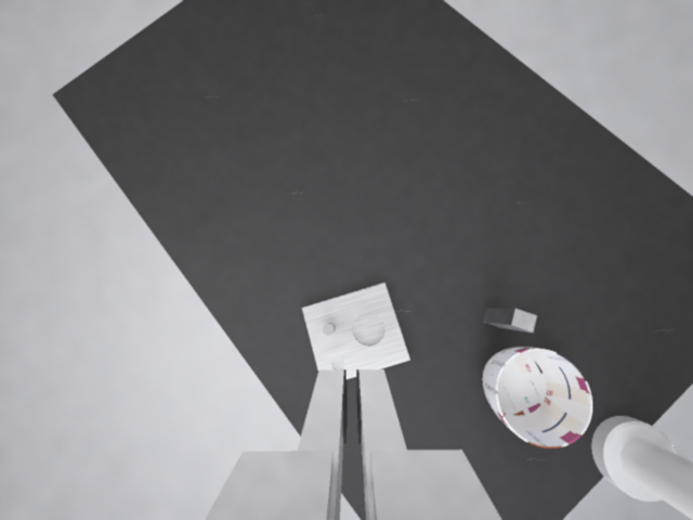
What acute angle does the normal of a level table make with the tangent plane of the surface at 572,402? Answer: 7°
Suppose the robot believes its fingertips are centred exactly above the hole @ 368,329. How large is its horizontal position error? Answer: 0.6 inches
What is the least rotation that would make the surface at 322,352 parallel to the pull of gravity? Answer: 90°
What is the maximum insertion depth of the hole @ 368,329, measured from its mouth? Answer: 0.3 inches
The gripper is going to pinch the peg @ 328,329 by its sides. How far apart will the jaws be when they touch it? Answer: 0.6 inches
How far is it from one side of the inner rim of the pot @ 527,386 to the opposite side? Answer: 4.1 inches
